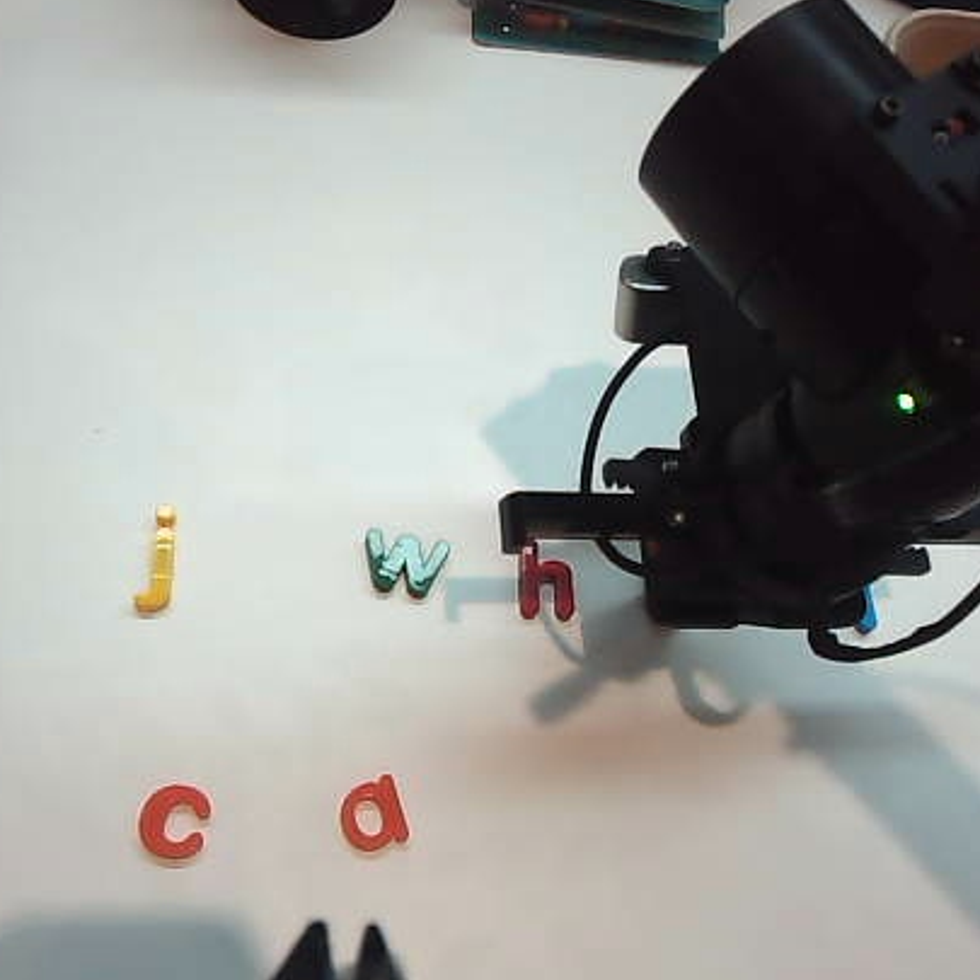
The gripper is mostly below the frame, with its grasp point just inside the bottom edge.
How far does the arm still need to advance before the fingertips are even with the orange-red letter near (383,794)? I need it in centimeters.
22.4 centimeters more.
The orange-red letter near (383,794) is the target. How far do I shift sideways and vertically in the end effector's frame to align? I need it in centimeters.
It's 1.6 centimeters to the left and 18.8 centimeters down.
